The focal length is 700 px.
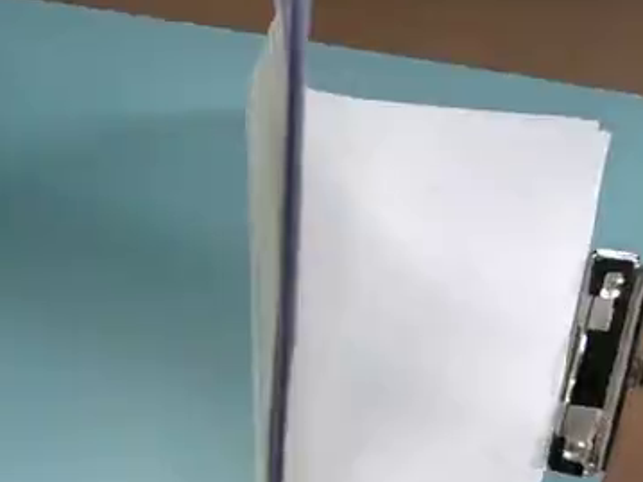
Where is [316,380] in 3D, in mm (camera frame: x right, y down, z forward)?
(-2, 59, 287)

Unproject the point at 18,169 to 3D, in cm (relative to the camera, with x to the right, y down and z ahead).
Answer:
(-12.4, -2.9, 29.3)

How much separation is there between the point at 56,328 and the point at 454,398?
0.174 metres

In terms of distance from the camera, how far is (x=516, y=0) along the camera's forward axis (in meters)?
0.276

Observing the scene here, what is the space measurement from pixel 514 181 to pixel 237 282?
12.1cm

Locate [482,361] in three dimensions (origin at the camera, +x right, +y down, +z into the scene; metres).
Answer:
(0.068, 0.051, 0.289)

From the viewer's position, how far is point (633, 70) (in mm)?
276

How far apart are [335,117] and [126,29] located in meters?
0.089

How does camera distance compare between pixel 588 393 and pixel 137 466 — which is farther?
pixel 137 466

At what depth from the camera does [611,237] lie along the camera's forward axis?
28.3 centimetres

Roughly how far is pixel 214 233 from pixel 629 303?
0.572 feet

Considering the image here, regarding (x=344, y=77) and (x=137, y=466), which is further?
(x=137, y=466)

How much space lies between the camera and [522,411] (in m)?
0.291

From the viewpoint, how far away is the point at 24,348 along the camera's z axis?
30.3 cm

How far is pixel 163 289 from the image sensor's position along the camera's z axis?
0.296m

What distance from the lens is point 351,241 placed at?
0.282m

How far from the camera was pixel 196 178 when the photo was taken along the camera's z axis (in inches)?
11.41

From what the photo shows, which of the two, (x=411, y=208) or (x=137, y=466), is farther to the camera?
(x=137, y=466)

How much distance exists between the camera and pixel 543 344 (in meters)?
0.287

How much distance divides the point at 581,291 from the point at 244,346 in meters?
0.143

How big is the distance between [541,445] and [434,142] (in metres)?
0.138
